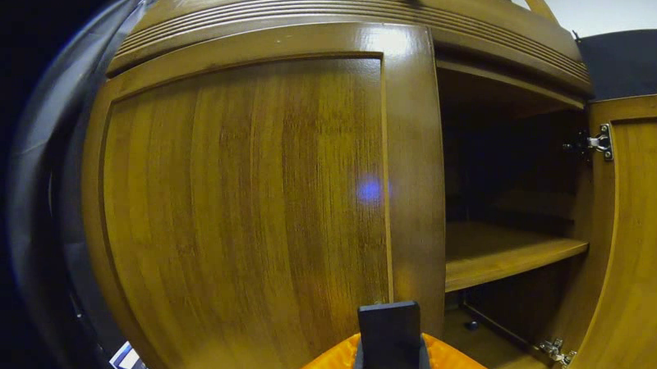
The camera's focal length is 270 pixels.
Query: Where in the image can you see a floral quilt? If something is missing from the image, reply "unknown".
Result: unknown
